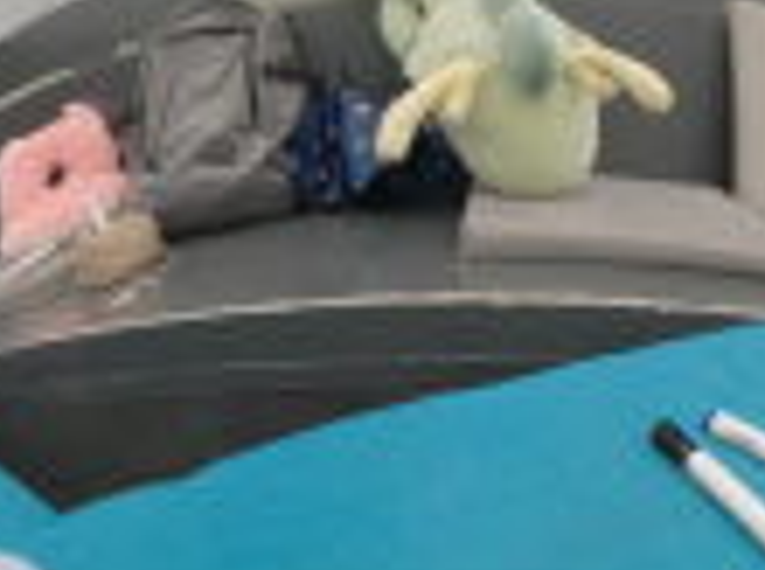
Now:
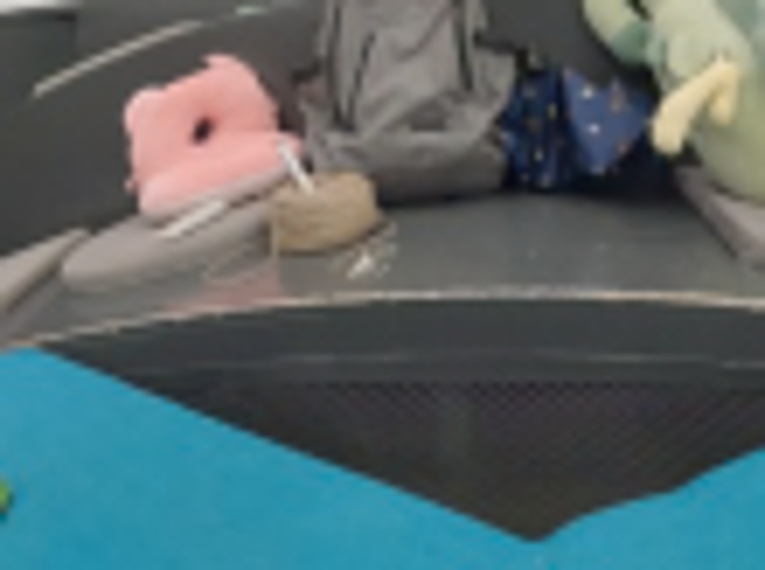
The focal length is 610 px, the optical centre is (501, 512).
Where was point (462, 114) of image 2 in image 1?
[249, 145]
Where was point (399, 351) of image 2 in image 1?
[127, 372]
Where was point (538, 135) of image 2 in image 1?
[318, 156]
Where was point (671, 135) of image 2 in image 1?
[395, 142]
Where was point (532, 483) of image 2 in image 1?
hidden
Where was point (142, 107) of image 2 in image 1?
[9, 158]
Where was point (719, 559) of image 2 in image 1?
[142, 534]
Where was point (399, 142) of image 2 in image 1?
[190, 178]
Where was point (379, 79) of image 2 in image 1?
[179, 120]
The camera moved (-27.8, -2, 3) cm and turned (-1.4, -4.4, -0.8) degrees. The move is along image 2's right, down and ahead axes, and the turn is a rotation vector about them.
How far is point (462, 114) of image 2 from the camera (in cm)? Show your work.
Match in image 1: (249, 145)
Lens distortion: too large to triangulate
Depth by eye ≈ 77.2 cm
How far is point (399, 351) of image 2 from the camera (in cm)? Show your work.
Match in image 1: (127, 372)
Lens distortion: too large to triangulate
Depth by eye ≈ 58.5 cm
